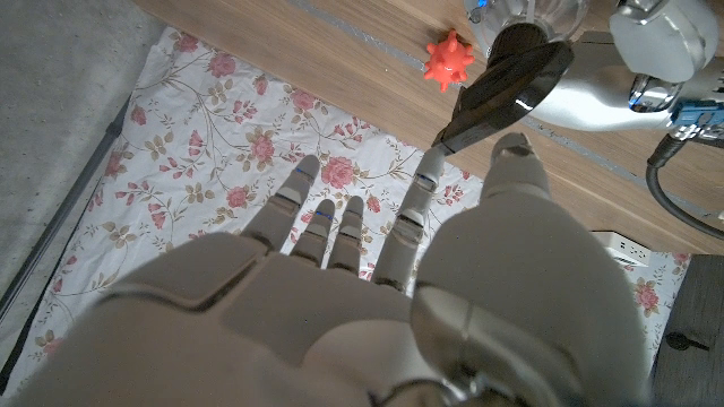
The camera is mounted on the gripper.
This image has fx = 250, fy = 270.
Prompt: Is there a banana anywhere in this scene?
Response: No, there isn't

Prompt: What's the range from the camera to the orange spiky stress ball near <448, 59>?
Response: approximately 0.330 metres

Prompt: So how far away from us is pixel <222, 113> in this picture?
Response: approximately 0.616 metres

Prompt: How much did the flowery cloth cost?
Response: Can't tell from the photo

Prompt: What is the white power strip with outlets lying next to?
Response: The floral-patterned cloth

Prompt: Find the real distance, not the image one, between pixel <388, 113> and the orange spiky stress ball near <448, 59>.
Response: approximately 0.259 metres

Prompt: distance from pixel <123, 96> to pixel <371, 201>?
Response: approximately 0.634 metres

